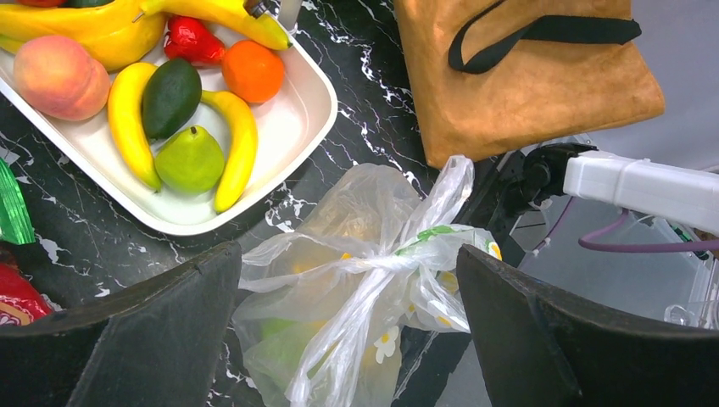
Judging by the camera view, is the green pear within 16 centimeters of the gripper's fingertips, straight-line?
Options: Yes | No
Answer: No
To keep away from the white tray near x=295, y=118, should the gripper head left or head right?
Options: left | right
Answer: right
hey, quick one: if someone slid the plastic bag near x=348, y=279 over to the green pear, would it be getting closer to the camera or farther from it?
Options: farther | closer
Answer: farther
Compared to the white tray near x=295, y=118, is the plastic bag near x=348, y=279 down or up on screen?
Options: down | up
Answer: down
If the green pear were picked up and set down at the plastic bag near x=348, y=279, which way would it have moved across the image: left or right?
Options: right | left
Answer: right
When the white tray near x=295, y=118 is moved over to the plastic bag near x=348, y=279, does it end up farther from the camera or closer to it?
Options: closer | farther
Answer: closer
